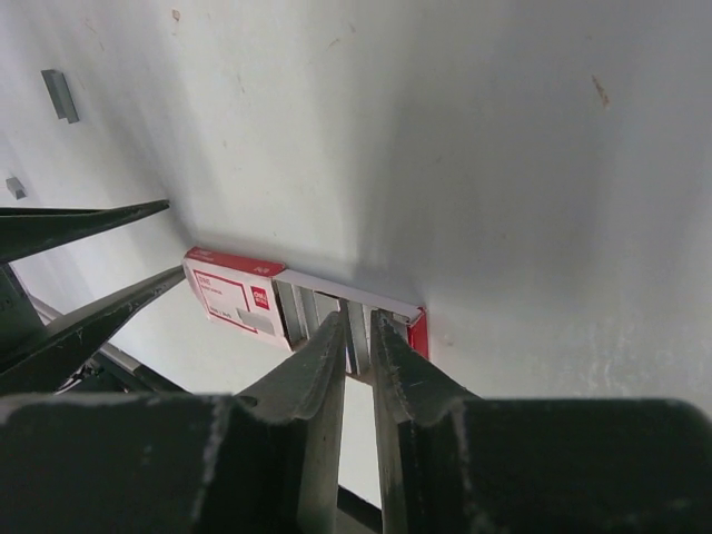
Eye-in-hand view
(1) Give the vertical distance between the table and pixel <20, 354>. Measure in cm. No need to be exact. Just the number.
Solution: 9
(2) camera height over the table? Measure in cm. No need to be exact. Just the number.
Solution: 10
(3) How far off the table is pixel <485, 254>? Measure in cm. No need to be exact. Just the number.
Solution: 0
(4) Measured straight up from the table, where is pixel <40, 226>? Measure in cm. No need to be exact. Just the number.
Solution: 6
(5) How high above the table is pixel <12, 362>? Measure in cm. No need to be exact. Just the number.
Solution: 9
